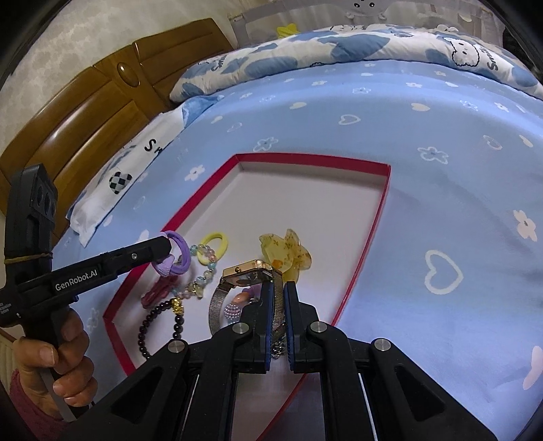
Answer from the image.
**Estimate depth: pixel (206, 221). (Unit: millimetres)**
248 millimetres

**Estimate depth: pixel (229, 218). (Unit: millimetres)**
236 millimetres

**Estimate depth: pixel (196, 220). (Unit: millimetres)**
255 millimetres

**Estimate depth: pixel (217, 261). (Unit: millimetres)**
200 millimetres

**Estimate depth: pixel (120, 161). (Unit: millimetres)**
496 millimetres

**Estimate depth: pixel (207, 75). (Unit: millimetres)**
773 millimetres

